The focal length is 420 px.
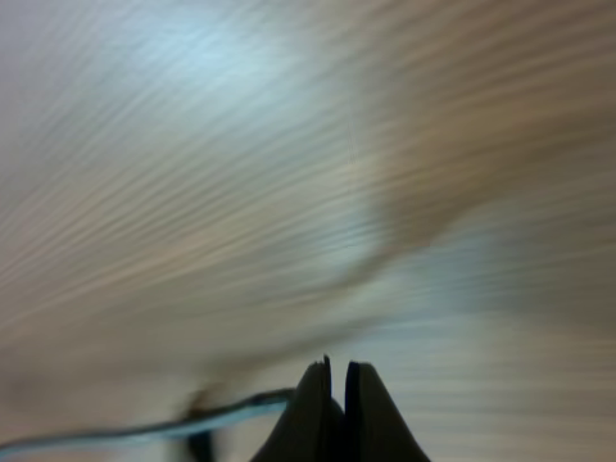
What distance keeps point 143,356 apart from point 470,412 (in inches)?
6.30

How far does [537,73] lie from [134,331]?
19.4cm

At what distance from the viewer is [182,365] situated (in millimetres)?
203

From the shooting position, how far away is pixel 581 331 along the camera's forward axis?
0.299ft

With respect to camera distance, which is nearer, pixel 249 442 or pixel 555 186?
pixel 555 186

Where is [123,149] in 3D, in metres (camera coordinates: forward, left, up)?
(0.120, 0.051, 0.023)

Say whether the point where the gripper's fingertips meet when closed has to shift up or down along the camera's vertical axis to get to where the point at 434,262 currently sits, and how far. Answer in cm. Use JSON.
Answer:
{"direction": "up", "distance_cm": 2.7}

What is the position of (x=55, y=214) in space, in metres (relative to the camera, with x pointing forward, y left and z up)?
(0.160, 0.092, 0.006)

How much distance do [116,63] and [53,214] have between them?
84 mm

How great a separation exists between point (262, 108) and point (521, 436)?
0.417 ft

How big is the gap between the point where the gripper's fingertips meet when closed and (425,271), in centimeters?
3.3

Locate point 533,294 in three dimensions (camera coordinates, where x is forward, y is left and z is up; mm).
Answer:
(91, -52, -15)

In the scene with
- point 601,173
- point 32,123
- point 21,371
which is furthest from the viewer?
point 21,371

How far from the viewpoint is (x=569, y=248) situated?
0.262 ft

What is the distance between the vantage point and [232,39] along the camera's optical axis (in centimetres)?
8.4

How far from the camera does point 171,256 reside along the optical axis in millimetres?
145

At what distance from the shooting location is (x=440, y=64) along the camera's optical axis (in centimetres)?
6.9

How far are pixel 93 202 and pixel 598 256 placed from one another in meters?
0.146

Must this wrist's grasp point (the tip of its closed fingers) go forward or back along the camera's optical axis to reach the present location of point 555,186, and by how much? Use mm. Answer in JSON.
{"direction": "back", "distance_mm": 21}

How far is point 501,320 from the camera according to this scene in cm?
10.0

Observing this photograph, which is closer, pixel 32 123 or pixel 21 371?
pixel 32 123

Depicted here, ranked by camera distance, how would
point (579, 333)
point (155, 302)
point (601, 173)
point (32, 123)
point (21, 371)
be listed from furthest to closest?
point (21, 371) → point (155, 302) → point (32, 123) → point (579, 333) → point (601, 173)

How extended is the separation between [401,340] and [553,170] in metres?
0.069

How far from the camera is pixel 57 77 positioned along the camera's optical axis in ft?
0.370

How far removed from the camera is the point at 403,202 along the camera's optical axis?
9.0cm

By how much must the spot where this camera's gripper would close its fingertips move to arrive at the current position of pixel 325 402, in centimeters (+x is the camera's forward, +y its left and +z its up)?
(-2.3, 0.5, 0.5)
